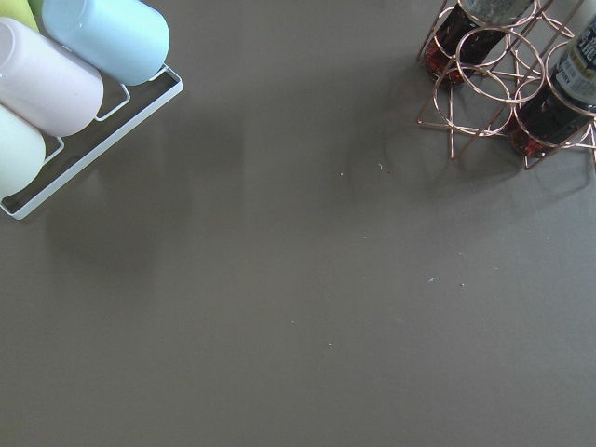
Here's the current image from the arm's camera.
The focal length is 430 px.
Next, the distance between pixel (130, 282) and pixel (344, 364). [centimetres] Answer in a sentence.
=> The distance from pixel (130, 282) to pixel (344, 364) is 22.4 cm.
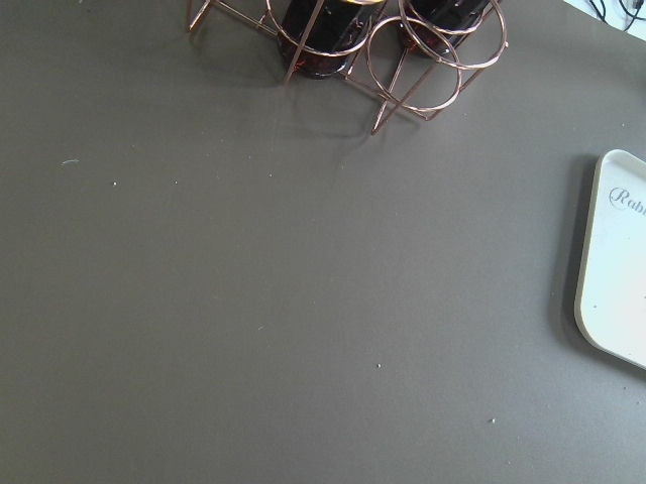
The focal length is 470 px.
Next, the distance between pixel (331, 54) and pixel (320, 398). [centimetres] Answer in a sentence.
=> The distance from pixel (331, 54) to pixel (320, 398) is 26.3 cm.
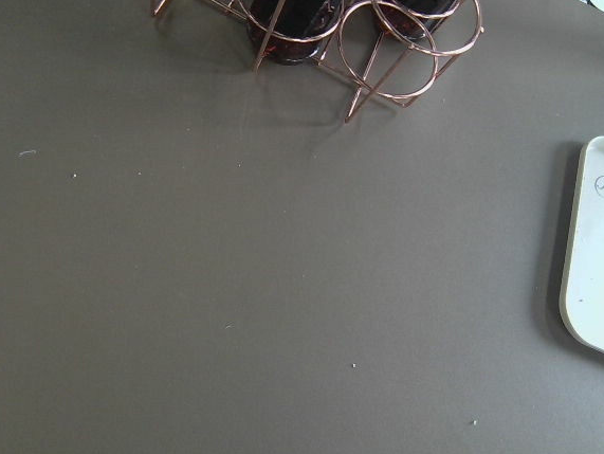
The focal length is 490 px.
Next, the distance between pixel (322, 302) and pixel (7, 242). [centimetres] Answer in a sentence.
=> The distance from pixel (322, 302) to pixel (7, 242) is 21.9 cm.
